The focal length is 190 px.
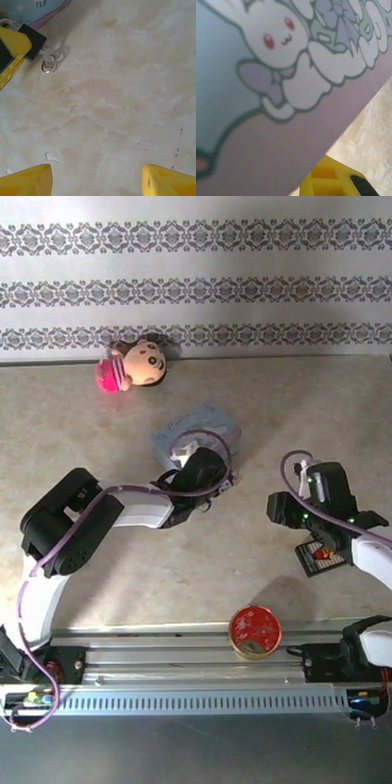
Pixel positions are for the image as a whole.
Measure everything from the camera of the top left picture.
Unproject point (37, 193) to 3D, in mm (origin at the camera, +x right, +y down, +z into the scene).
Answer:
(-24, 37, 71)

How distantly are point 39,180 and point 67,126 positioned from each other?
11.4 centimetres

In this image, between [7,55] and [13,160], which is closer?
[7,55]

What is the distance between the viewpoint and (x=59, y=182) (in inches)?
6.90

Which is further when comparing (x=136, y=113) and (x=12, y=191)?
(x=136, y=113)

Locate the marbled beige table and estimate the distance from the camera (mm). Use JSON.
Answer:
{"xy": [156, 82], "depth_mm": 170}

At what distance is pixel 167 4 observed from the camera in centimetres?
18.5

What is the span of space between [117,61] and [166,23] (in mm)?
60

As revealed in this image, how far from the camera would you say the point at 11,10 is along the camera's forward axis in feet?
0.678

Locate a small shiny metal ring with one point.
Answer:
[49, 63]

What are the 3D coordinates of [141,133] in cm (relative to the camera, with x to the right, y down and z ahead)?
(3.8, 3.1, 16.3)

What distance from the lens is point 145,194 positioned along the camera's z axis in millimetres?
88

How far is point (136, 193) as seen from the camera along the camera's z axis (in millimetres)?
152

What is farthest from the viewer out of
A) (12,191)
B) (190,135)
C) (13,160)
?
(13,160)

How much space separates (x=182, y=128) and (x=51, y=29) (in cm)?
18.2

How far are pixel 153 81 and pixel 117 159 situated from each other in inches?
3.07

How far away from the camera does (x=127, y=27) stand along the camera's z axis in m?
0.193

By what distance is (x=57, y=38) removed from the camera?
0.218 m

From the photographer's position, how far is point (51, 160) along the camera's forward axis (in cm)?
18.3
